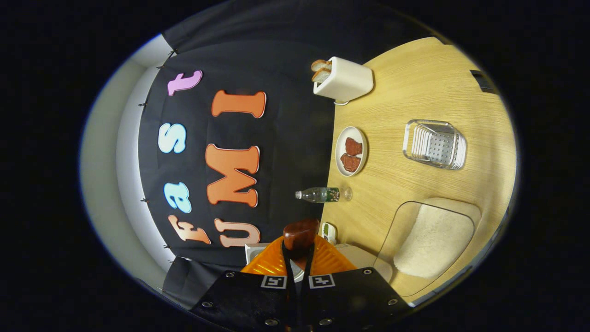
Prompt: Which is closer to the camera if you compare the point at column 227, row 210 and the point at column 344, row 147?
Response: point at column 344, row 147

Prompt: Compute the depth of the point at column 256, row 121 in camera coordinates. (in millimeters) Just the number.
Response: 702

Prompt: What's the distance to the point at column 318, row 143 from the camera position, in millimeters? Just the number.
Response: 782

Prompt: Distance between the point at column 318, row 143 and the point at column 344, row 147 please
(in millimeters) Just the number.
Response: 207

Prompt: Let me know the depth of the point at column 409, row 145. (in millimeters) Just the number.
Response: 275

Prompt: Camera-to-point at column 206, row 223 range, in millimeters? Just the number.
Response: 776

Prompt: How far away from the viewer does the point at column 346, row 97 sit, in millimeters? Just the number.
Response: 466

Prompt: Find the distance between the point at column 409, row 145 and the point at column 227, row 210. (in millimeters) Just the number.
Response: 913

